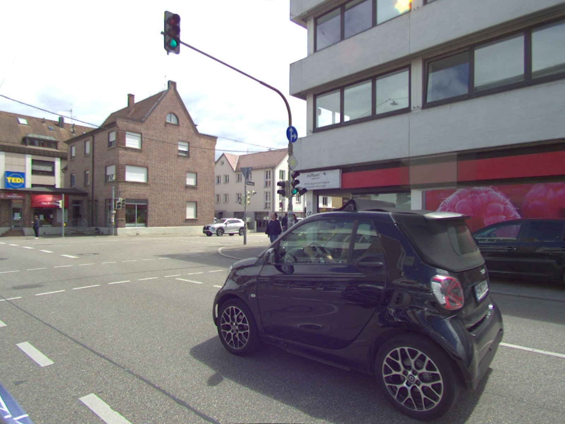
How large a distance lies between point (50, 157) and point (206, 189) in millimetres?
24366

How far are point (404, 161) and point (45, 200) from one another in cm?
3132

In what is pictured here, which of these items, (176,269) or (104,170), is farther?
(104,170)

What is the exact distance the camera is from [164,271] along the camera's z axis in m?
10.0

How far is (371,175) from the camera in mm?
14212

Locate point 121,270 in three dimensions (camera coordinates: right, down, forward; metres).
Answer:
(-4.73, 1.66, 10.18)

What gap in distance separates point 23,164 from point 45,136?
252 inches

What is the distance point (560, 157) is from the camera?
33.0 ft

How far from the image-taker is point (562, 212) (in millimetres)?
10330

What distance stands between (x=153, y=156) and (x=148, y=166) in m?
1.06

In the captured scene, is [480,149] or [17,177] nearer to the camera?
[480,149]

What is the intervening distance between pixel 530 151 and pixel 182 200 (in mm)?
29634

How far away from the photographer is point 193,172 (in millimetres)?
35865

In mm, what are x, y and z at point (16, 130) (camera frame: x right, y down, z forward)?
(-34998, -10392, 45288)

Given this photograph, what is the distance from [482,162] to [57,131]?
184ft

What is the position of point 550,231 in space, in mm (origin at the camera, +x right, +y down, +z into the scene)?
(1723, 121, 2325)

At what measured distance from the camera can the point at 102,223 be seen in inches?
1257

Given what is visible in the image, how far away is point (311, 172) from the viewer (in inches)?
655

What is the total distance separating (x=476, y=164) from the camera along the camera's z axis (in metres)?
11.5

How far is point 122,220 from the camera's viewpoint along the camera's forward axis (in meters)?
30.1

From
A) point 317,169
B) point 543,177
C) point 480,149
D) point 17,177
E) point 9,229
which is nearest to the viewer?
point 543,177

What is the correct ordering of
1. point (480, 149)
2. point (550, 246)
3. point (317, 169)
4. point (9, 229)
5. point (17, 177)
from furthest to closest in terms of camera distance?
point (17, 177) → point (9, 229) → point (317, 169) → point (480, 149) → point (550, 246)

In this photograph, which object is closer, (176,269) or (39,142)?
(176,269)
